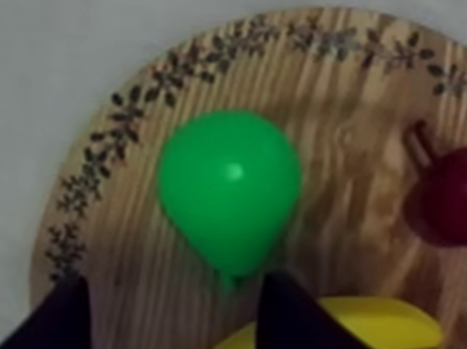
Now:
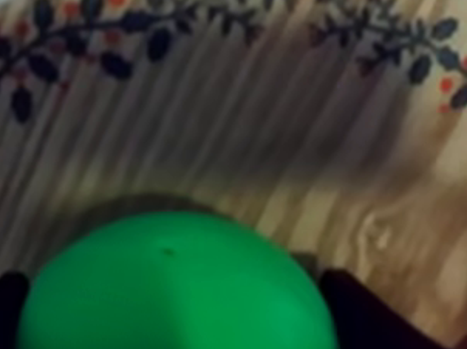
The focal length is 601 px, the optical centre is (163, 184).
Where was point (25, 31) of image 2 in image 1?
[167, 68]
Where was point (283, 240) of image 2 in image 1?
[295, 148]
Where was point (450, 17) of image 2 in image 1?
[352, 27]
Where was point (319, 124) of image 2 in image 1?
[300, 88]
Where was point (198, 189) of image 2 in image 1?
hidden
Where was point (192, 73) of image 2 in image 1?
[239, 75]
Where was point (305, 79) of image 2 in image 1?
[289, 70]
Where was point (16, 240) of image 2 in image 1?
hidden
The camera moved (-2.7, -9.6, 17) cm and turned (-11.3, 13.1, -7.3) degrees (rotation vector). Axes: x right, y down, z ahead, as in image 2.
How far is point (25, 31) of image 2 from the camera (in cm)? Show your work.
Same point in image 1: (167, 68)
Lens distortion: too large to triangulate
Depth ≈ 13.7 cm
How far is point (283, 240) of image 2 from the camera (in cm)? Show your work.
Same point in image 1: (295, 148)
Lens distortion: small
Without the rotation = (295, 148) rotated by (11.3, -13.1, 7.3) degrees = (168, 37)
Parallax in y = 37 - 240 = -203 px
Pixels from centre = 37 - 184 = -147 px
Depth = (focal length * move down - pixels from centre * move ahead) / parallax = (601 * (-9.6) - (-147) * 17) / (-203) = (-5769.6 - (-2499)) / (-203) = -3270.6 / (-203) = 16.1 cm
